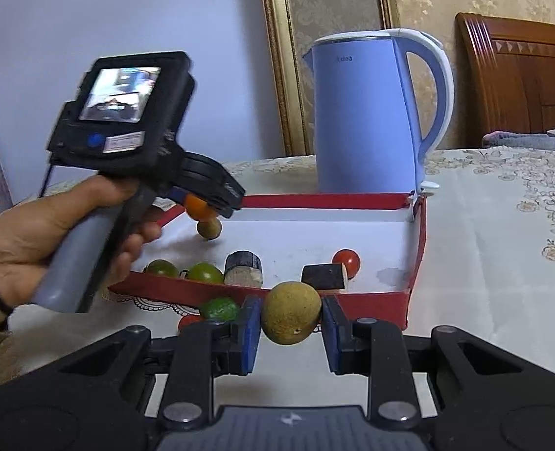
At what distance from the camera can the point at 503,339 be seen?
0.22 metres

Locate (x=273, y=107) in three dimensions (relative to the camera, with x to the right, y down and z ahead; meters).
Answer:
(-0.016, -0.391, 1.178)

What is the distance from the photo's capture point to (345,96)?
1.429 ft

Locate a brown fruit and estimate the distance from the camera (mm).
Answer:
(209,228), 440 mm

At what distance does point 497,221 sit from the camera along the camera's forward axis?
1.229 ft

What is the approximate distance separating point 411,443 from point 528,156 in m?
0.72

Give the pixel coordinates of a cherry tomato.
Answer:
[346, 263]

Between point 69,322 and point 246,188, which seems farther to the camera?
point 246,188

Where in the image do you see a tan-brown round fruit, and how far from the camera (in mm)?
(292, 313), 128 mm

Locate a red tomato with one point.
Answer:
(189, 320)

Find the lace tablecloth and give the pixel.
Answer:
[539,258]

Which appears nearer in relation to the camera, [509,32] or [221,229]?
[221,229]

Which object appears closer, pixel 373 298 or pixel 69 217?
pixel 69 217

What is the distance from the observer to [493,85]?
0.97m

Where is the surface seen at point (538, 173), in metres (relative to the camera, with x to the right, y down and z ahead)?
(0.430, -0.084, 0.487)

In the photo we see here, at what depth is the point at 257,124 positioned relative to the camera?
120.2cm

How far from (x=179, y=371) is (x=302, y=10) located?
3.732 ft

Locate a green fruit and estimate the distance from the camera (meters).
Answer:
(219, 309), 0.277 meters

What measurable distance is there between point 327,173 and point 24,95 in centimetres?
136.1

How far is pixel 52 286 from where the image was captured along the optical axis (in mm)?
194

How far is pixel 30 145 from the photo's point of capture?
4.058 ft

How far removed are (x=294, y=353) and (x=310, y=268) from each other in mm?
72

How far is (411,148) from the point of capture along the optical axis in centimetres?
45.3
